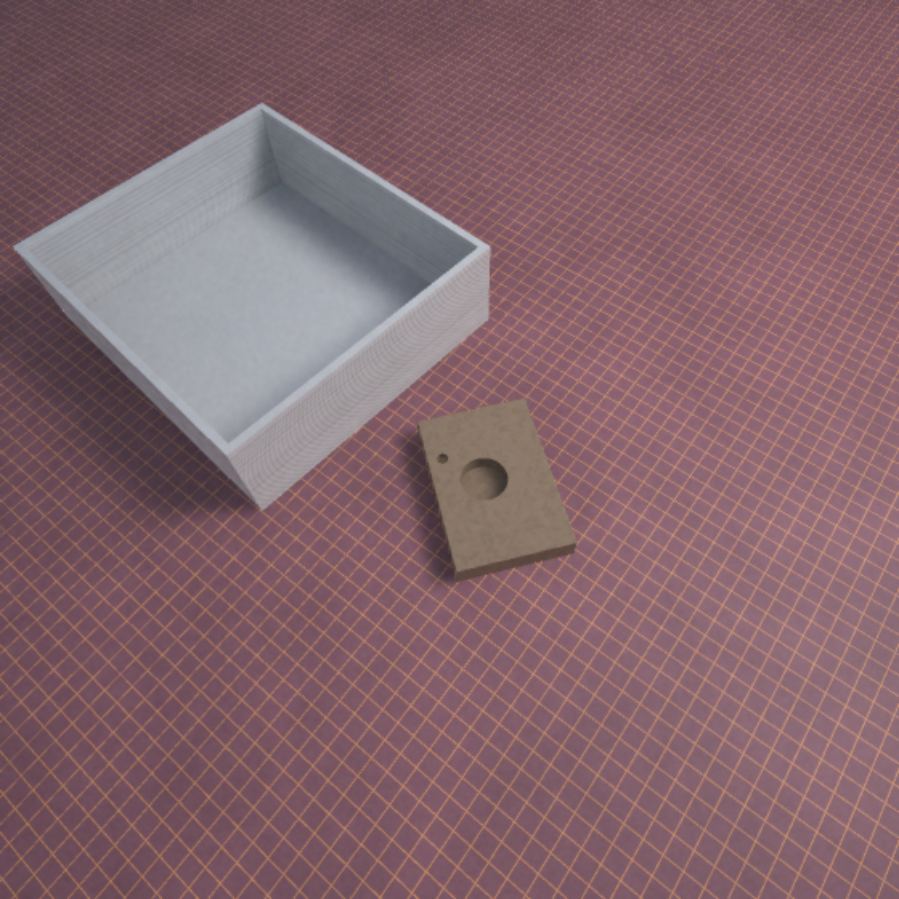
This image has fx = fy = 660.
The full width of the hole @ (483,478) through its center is 2.5 cm.
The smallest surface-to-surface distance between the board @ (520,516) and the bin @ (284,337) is 2.8 cm.
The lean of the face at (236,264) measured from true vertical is 90 deg.
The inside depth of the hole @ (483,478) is 0.9 cm.
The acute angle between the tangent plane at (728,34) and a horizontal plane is 0 deg.
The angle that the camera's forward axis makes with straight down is 30 deg.
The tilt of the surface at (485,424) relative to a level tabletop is 0 deg.
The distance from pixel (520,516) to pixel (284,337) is 18.7 cm.
